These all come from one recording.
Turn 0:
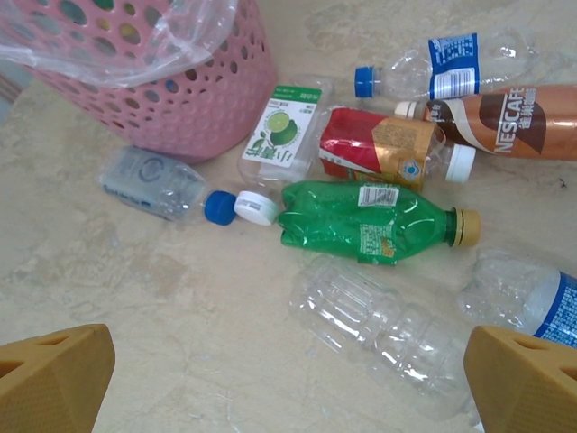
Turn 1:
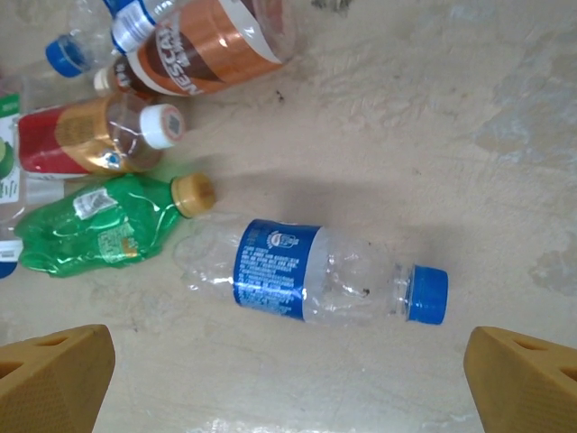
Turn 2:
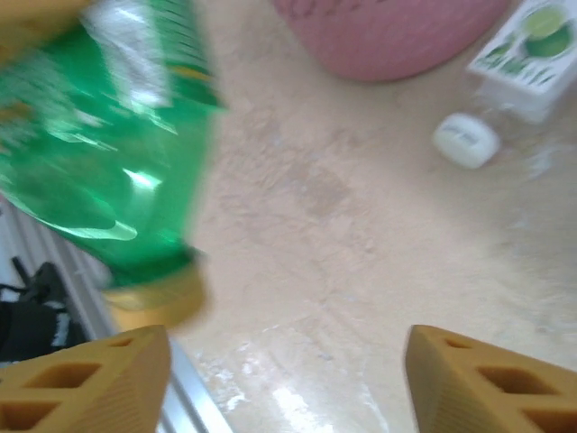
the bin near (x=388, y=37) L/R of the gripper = right
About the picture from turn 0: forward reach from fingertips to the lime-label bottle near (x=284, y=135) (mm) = 269
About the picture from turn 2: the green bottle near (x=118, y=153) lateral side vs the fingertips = left
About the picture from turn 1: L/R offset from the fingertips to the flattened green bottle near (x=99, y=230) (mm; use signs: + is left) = +144
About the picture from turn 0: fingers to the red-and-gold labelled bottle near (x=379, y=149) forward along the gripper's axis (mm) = 216
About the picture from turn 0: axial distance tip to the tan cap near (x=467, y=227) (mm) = 171
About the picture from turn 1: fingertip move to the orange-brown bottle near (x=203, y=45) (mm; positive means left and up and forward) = (+53, +67, +166)
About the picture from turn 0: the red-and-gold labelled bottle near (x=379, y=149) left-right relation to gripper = right
